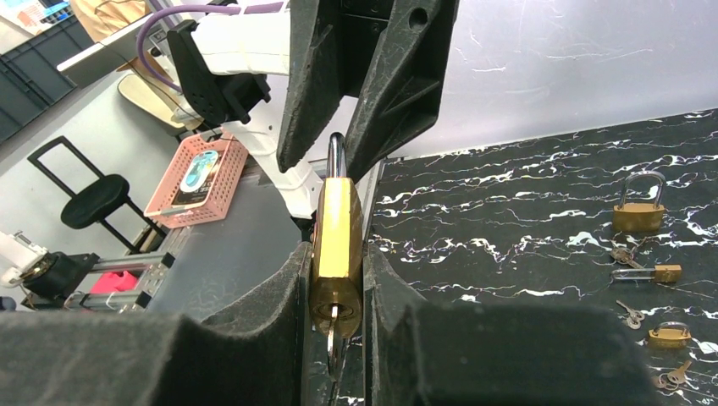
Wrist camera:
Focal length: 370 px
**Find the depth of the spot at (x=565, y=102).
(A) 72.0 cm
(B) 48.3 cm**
A

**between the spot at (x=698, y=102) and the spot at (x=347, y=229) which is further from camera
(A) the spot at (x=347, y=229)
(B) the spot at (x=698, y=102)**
B

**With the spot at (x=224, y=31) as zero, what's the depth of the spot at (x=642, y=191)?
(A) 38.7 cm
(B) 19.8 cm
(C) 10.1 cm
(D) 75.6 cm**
B

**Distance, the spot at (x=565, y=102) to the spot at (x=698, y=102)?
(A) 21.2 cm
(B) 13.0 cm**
A

